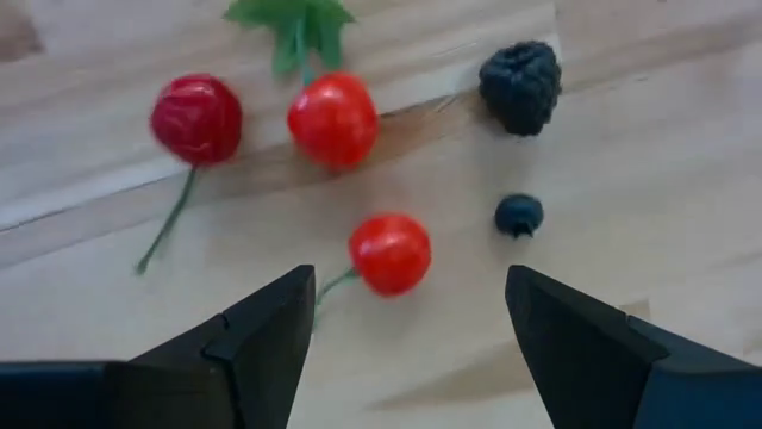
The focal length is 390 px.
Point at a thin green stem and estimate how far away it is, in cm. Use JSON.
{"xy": [141, 267], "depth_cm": 13.0}
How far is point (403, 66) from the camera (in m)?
0.122
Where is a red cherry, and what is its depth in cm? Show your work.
Position in the image: (197, 118)
Opposite edges: (180, 157), (219, 79)
Size in pixels = √((219 - 180)² + (157 - 79)²) = 87 px
True size ≈ 2.4 cm
Depth = focal length · true size / size in pixels = 390 · 2.4 / 87 = 10.8 cm
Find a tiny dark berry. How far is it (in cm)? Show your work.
Position in the image: (519, 215)
Opposite edges: (494, 216), (543, 216)
Size in pixels = 543 - 494 = 49 px
True size ≈ 1.5 cm
Depth = focal length · true size / size in pixels = 390 · 1.5 / 49 = 11.9 cm
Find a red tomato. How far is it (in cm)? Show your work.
Position in the image: (331, 112)
Opposite edges: (314, 83), (355, 165)
Size in pixels = √((355 - 314)² + (165 - 83)²) = 92 px
True size ≈ 2.5 cm
Depth = focal length · true size / size in pixels = 390 · 2.5 / 92 = 10.6 cm
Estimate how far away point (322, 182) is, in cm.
12.9
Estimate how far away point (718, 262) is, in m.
0.149
